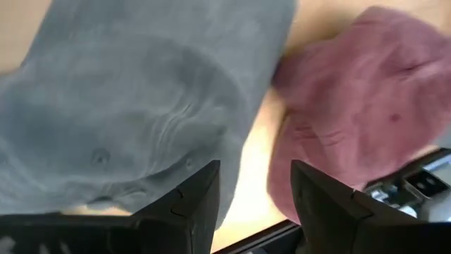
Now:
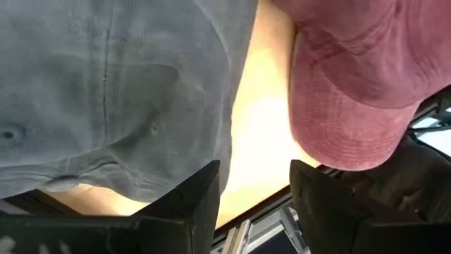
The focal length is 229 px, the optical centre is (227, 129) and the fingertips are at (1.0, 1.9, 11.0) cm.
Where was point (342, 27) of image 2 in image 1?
[318, 127]
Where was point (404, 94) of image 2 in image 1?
[352, 177]
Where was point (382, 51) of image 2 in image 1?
[342, 146]
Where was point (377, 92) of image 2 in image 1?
[335, 172]
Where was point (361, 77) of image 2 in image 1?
[325, 160]
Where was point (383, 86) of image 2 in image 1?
[339, 169]
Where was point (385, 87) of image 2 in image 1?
[340, 169]
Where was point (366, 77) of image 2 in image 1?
[329, 161]
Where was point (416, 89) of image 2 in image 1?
[362, 174]
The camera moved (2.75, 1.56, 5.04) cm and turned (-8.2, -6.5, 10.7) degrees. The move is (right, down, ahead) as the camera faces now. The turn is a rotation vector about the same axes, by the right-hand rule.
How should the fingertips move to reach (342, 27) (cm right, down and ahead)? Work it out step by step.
Same point in image 1: (318, 127)
Lens distortion: small
Corrected for the turn = (318, 127) rotated by (8.2, 6.5, -10.7) degrees = (346, 72)
Parallax in y = 72 - 27 = 45 px
Pixels from centre = 72 - 129 = -57 px
Depth = (focal length · move down - pixels from centre · move ahead) / parallax = (229 · 1.56 - (-57) · 5.04) / 45 = (357.24 - (-287.28)) / 45 = 644.52 / 45 = 14.3 cm
Right of the camera = (x - centre x) · depth / focal length = (342 - 227) · 14.3 / 229 = 7.2 cm
Down from the camera = (y - centre y) · depth / focal length = (27 - 129) · 14.3 / 229 = -6.4 cm
Offset = (right, down, depth) - fingertips = (7.2, -6.4, 14.3) - (1.0, 1.9, 11.0) = (6.2, -8.3, 3.3) cm
If I closed now, would that point be between the fingertips? no
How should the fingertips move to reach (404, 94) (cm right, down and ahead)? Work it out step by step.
Same point in image 1: (352, 177)
Lens distortion: small
Corrected for the turn = (352, 177) rotated by (8.2, 6.5, -10.7) degrees = (390, 118)
Parallax in y = 118 - 94 = 24 px
Pixels from centre = 118 - 129 = -11 px
Depth = (focal length · move down - pixels from centre · move ahead) / parallax = (229 · 1.56 - (-11) · 5.04) / 24 = (357.24 - (-55.44)) / 24 = 412.68 / 24 = 17.2 cm
Right of the camera ≈ 13.5 cm
Down from the camera ≈ -2.7 cm
Offset = (right, down, depth) - fingertips = (13.5, -2.7, 17.2) - (1.0, 1.9, 11.0) = (12.5, -4.6, 6.2) cm
If I closed now, would that point be between the fingertips? no
